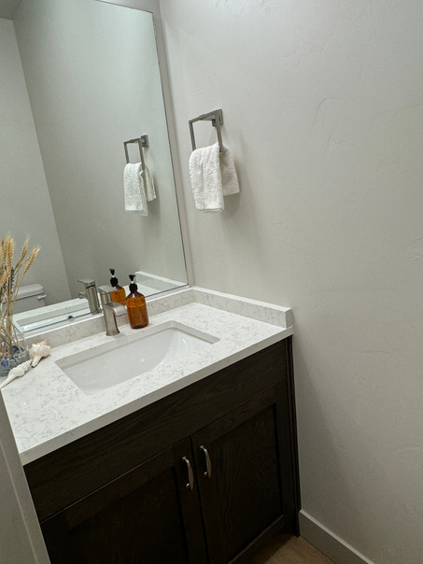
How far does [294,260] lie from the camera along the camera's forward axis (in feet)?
3.99

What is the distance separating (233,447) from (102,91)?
1.35 metres

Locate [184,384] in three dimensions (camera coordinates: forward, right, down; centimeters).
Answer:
(102, -7, 28)

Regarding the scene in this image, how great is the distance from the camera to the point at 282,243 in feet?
4.07

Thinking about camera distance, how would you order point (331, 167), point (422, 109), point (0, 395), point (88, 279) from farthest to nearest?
point (88, 279) → point (331, 167) → point (422, 109) → point (0, 395)

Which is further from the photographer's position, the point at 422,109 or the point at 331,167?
the point at 331,167

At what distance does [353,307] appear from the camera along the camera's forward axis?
1.08 metres

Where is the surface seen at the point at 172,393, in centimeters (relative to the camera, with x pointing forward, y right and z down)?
(100, -10, 30)

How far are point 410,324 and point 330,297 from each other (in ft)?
0.82

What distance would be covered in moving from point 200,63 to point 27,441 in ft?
4.23

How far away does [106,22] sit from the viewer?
4.57 ft

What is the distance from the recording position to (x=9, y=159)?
1.25 meters

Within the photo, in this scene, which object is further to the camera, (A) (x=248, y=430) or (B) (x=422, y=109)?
(A) (x=248, y=430)

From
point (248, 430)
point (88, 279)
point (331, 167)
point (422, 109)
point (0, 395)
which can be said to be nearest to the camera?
point (0, 395)

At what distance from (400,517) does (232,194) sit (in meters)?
1.17

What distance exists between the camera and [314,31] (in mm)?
991

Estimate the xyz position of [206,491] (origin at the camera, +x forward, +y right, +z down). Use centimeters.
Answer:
(112, -1, 63)

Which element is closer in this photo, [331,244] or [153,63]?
[331,244]

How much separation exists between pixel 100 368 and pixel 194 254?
63 centimetres

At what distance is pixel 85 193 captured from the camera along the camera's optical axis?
142cm

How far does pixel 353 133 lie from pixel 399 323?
518mm

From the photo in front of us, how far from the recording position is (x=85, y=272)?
56.5 inches

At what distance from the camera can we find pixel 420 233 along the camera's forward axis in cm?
88
